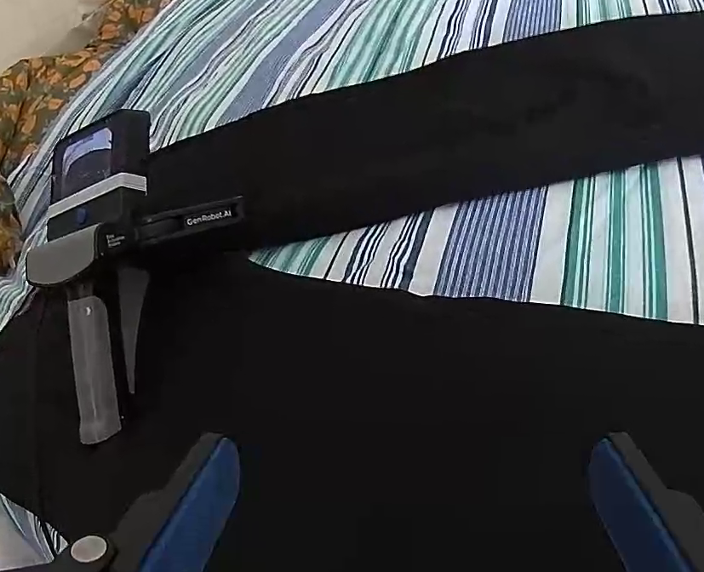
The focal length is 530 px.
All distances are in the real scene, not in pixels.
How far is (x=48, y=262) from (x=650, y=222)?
35.4cm

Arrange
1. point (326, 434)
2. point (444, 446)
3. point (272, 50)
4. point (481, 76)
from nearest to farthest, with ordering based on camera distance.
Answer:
point (444, 446) < point (326, 434) < point (481, 76) < point (272, 50)

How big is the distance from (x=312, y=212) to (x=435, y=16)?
11.16 inches

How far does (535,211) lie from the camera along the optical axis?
0.268 m

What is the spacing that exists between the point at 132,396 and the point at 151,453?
2.31 inches

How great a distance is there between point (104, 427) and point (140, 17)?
104.0 centimetres

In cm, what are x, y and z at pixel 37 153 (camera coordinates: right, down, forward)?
(-51.7, -21.4, 72.1)

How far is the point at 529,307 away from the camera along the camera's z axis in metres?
0.221

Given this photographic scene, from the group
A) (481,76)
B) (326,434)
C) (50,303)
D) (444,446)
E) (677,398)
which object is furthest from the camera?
(50,303)

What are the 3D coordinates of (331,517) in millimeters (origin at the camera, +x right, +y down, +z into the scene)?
(-10, 90, 190)

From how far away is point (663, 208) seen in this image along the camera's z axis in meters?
0.229

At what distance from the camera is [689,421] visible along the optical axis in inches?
5.86

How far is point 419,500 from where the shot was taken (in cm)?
17.8

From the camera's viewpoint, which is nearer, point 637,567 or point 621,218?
point 637,567

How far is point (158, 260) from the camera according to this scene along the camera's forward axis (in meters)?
0.343

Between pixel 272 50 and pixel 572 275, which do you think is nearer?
pixel 572 275

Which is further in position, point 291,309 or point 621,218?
point 291,309

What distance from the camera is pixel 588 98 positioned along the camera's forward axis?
298 mm

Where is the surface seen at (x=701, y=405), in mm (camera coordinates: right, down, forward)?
(122, 42, 151)

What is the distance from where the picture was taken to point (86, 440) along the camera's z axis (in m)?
0.296

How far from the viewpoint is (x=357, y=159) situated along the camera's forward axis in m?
0.357

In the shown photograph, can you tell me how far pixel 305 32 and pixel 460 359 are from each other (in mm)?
553

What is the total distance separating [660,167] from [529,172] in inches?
3.03
